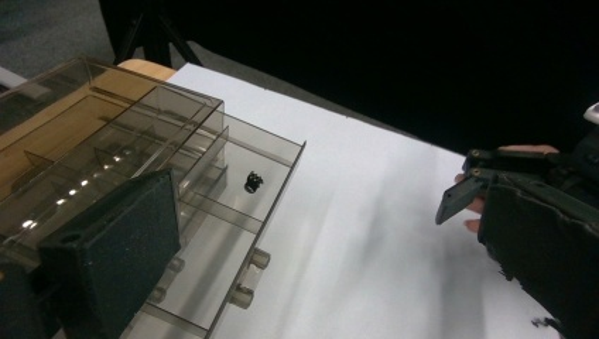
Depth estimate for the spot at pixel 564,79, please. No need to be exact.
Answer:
94 centimeters
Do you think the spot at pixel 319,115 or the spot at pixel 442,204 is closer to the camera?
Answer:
the spot at pixel 442,204
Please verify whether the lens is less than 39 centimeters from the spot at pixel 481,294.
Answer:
yes
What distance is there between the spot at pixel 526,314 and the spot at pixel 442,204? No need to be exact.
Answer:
17 centimeters
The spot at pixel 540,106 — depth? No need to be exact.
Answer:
103 centimeters
